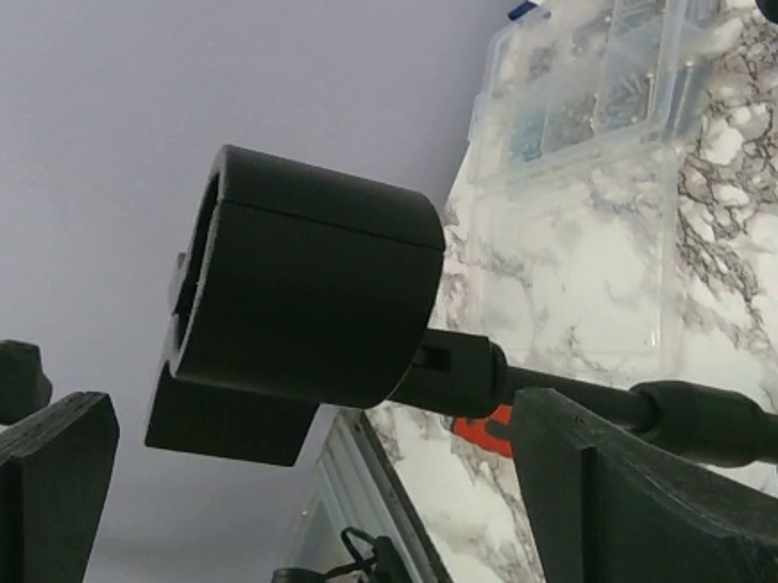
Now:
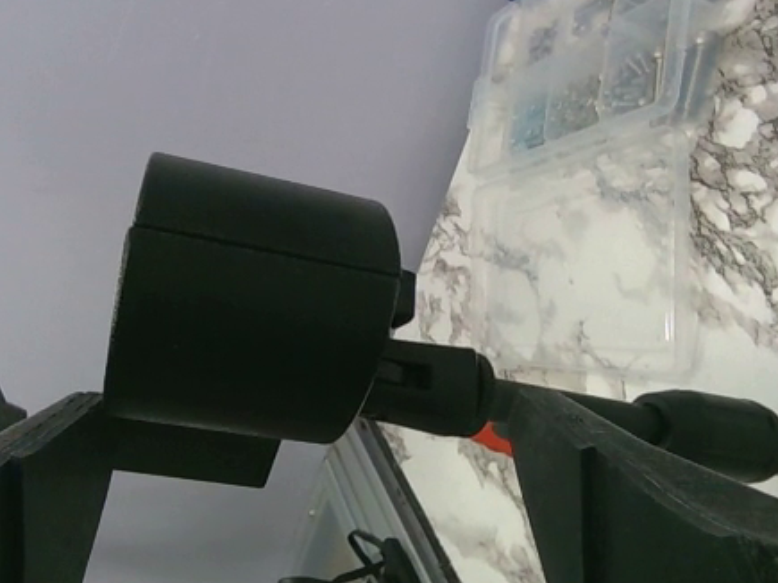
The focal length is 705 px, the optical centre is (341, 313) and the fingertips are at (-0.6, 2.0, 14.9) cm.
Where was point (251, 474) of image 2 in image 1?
[280, 453]
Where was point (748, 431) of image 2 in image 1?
[732, 419]
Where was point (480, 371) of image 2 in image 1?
[494, 357]
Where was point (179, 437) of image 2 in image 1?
[223, 411]
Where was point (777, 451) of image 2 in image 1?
[757, 439]
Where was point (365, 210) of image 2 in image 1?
[412, 197]
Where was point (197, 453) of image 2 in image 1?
[232, 431]
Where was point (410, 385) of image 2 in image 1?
[432, 368]
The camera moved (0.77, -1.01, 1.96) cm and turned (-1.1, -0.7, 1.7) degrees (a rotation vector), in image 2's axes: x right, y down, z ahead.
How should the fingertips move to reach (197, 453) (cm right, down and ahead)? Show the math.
In image 1: (232, 431)
Lens distortion: small
Corrected for the turn = (232, 431) rotated by (1.1, 0.7, -1.7) degrees = (244, 420)
Disparity in x = 244 - 197 = 47 px
Pixels from centre = 244 - 341 = -97 px
Depth = (focal length * move right - pixels from centre * move ahead) / disparity = (705 * 0.77 - (-97) * 1.96) / 47 = (542.85 - (-190.12)) / 47 = 732.97 / 47 = 15.6 cm
Right of the camera = (x - centre x) * depth / focal length = (197 - 341) * 15.6 / 705 = -3.2 cm
Down from the camera = (y - centre y) * depth / focal length = (453 - 313) * 15.6 / 705 = 3.1 cm
From the fingertips = (right, down, depth) - fingertips = (-3.2, 3.1, 15.6) - (-0.6, 2.0, 14.9) = (-2.6, 1.1, 0.7) cm
If I closed now, would that point be between the fingertips? maybe
